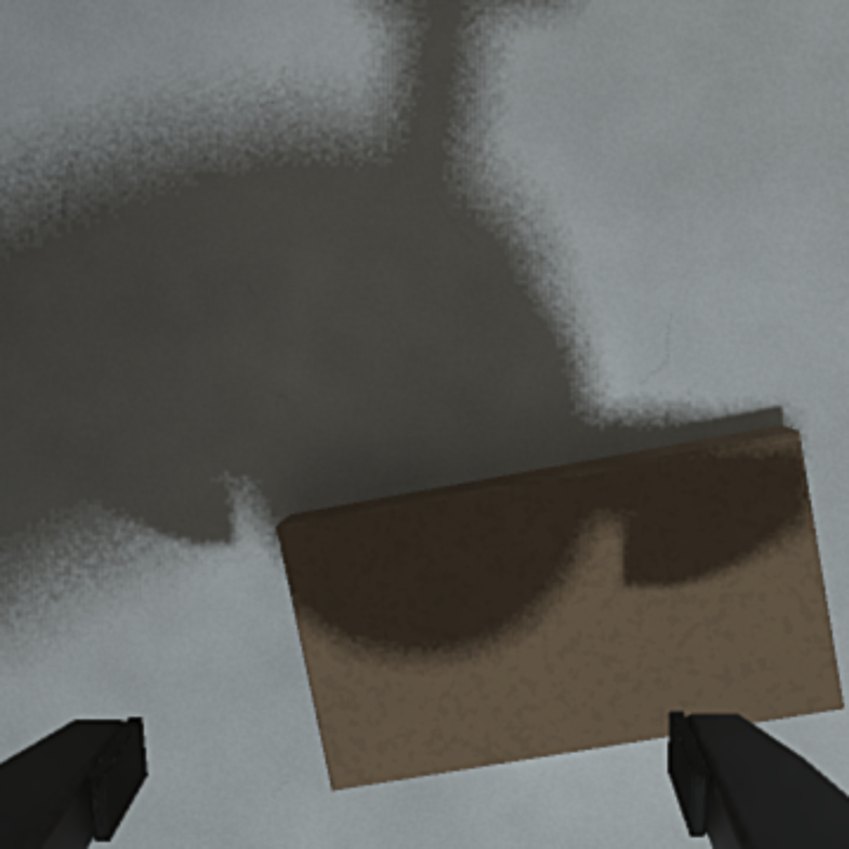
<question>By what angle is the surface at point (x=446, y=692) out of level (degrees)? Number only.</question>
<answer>0</answer>
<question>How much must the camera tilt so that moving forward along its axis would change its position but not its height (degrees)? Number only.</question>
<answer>82</answer>
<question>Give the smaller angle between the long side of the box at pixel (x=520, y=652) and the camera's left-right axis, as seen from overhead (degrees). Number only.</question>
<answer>11</answer>
